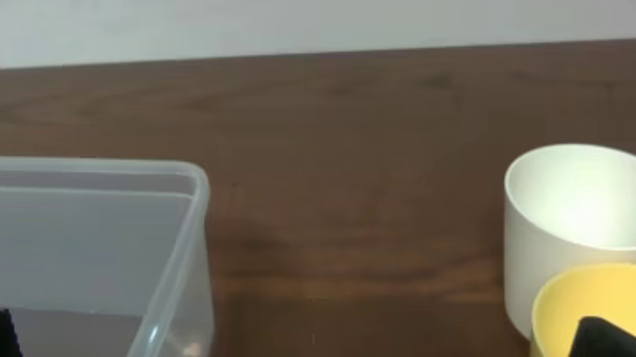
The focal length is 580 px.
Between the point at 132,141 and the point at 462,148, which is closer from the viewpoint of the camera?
the point at 462,148

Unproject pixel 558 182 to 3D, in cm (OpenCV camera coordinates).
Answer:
(12.1, 0.1, 29.8)

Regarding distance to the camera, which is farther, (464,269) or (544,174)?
(464,269)

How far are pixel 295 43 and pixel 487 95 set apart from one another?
0.656 ft

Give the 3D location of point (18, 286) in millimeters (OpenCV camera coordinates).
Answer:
(-170, 62, 320)

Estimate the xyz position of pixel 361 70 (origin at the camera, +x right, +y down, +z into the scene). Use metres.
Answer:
(0.042, -0.106, 0.560)

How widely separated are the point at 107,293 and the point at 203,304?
68 mm

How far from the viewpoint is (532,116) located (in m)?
0.475

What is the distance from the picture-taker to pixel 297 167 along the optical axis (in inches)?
17.12

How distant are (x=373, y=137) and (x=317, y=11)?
17.5 centimetres

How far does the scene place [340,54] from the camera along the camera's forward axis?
1.952ft

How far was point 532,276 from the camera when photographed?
0.271m

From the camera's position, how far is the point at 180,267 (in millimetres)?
219

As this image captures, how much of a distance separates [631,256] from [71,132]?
435 mm

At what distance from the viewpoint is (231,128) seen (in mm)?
486

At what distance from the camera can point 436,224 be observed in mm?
377

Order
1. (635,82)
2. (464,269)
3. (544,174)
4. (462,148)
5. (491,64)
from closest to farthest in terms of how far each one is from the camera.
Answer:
(544,174) → (464,269) → (462,148) → (635,82) → (491,64)

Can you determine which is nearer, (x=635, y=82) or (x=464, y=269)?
(x=464, y=269)

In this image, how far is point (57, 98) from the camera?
1.813 ft

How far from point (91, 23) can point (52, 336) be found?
37.5cm

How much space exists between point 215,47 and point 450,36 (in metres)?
0.240

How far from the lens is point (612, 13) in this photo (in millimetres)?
566

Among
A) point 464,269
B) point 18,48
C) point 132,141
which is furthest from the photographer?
point 18,48
